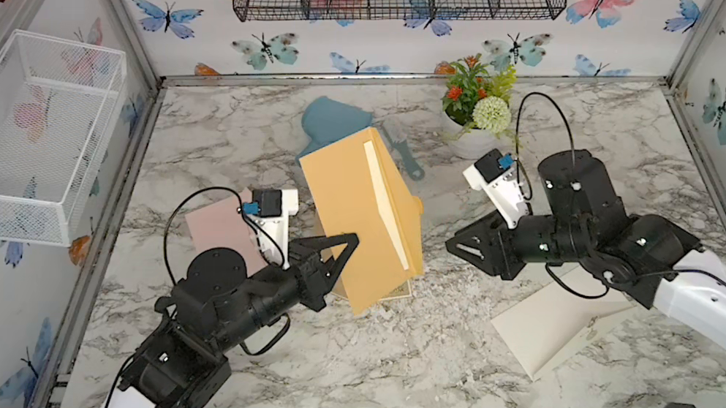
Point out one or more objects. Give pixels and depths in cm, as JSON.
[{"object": "white pot with artificial plant", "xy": [477, 115], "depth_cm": 96.6}]
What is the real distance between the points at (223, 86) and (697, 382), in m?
1.055
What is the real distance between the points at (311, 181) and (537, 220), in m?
0.272
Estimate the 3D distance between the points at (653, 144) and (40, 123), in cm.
114.7
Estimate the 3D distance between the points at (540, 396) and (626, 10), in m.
0.764
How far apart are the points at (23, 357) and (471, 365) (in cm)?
69.4
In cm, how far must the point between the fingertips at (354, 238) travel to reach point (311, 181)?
10.0
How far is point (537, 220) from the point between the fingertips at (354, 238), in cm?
22.8
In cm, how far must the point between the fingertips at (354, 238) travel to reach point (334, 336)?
26.0
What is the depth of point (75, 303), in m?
0.964
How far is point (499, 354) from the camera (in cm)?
86.2
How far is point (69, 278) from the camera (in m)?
0.982
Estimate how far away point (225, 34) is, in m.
1.188
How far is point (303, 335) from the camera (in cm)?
88.1
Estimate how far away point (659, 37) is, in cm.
117.9
